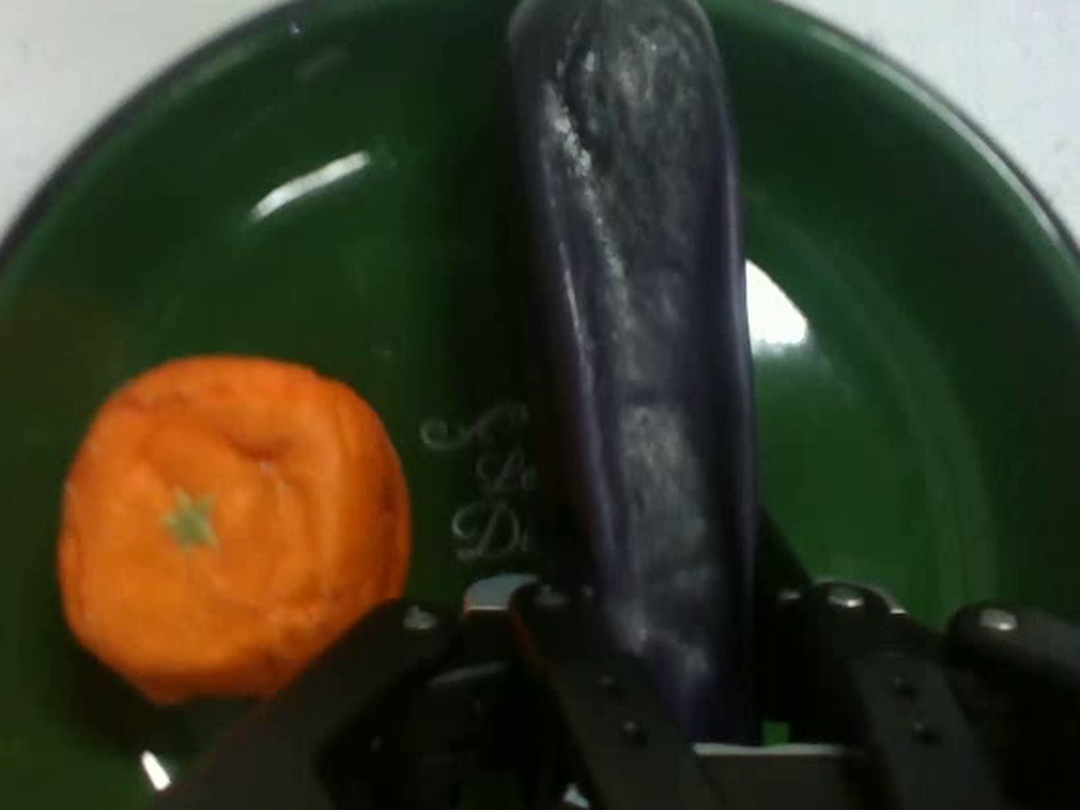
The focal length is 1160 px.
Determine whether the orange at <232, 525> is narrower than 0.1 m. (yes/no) Yes
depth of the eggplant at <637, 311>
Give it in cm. 16.5 cm
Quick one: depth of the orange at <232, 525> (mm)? 182 mm
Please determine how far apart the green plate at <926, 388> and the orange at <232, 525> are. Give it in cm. 14.2 cm
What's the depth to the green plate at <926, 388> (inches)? 9.3 in
